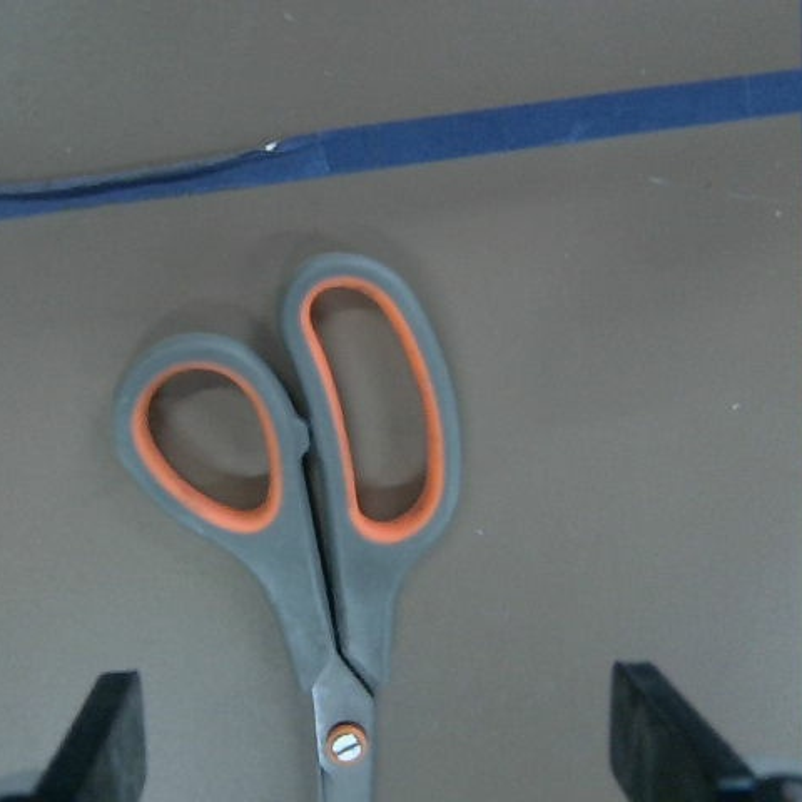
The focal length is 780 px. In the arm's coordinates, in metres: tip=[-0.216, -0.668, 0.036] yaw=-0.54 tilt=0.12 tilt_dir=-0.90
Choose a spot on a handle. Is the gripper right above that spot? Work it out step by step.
Handle: at (375, 552)
Going straight down, the gripper lands at: (349, 619)
Error right in the picture: about 0.007 m
Error up in the picture: about 0.017 m
Picture right, in the arm's axes = (cos(yaw), sin(yaw)) = (cos(-0.54), sin(-0.54)) = (0.858, -0.514)
Picture up, in the arm's axes = (-sin(yaw), cos(yaw)) = (0.514, 0.858)
Move = error right * picture right + error up * picture up = 0.007 * (0.858, -0.514) + 0.017 * (0.514, 0.858) = (0.015, 0.011) m
New position = tip + move = (-0.216, -0.668) + (0.015, 0.011) = (-0.201, -0.657) m
Distance to move = sqrt(0.015^2 + 0.011^2) = 0.019 m
Lined up (within 0.02 m)? 0.019 < 0.02, so yes
